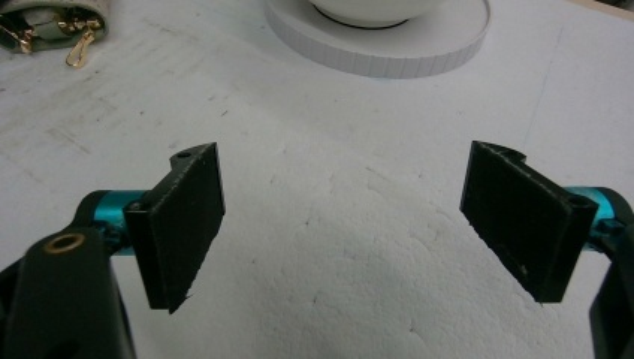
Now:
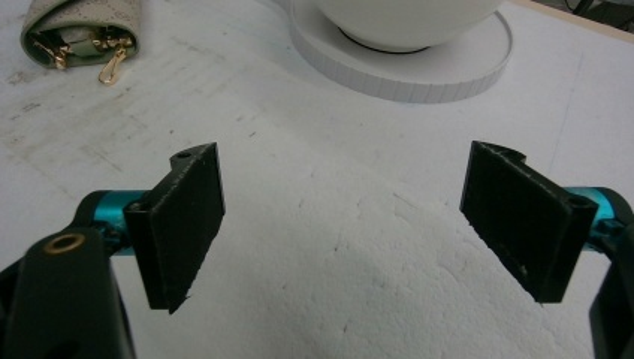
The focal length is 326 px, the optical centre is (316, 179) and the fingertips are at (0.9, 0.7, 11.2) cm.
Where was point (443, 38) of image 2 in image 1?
[420, 10]
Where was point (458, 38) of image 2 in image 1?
[435, 9]
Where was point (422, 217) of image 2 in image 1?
[395, 190]
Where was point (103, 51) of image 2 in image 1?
[70, 34]
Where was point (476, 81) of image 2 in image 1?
[452, 54]
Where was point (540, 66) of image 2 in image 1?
[518, 38]
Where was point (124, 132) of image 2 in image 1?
[93, 114]
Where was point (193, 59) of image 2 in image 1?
[165, 40]
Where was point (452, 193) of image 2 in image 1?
[426, 166]
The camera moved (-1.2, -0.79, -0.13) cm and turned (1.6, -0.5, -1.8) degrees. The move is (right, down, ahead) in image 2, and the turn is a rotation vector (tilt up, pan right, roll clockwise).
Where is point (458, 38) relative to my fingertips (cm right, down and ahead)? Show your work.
In image 1: (435, 9)
Lens distortion: small
Without the rotation = (435, 9) rotated by (-1.6, 0.5, 1.8) degrees = (442, 24)
Disparity in x = 442 - 458 = -16 px
Pixels from centre = 442 - 316 = 126 px
Depth = (focal length * move right - pixels from centre * move ahead) / disparity = (326 * (-1.2) - 126 * (-0.13)) / (-16) = (-391.2 - (-16.38)) / (-16) = -374.82 / (-16) = 23.4 cm
Right of the camera = (x - centre x) * depth / focal length = (458 - 316) * 23.4 / 326 = 10.2 cm
Down from the camera = (y - centre y) * depth / focal length = (38 - 179) * 23.4 / 326 = -10.1 cm
Offset = (right, down, depth) - fingertips = (10.2, -10.1, 23.4) - (0.9, 0.7, 11.2) = (9.3, -10.8, 12.2) cm
Between the fingers? no
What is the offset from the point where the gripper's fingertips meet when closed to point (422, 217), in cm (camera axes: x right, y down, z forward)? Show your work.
In image 1: (395, 190)
Lens distortion: small
Without the rotation = (395, 190) rotated by (-1.6, 0.5, 1.8) degrees = (398, 202)
Disparity in x = 398 - 422 = -24 px
Pixels from centre = 398 - 316 = 82 px
Depth = (focal length * move right - pixels from centre * move ahead) / disparity = (326 * (-1.2) - 82 * (-0.13)) / (-24) = (-391.2 - (-10.66)) / (-24) = -380.54 / (-24) = 15.9 cm
Right of the camera = (x - centre x) * depth / focal length = (422 - 316) * 15.9 / 326 = 5.2 cm
Down from the camera = (y - centre y) * depth / focal length = (217 - 179) * 15.9 / 326 = 1.9 cm
Offset = (right, down, depth) - fingertips = (5.2, 1.9, 15.9) - (0.9, 0.7, 11.2) = (4.3, 1.2, 4.7) cm
Between the fingers? no
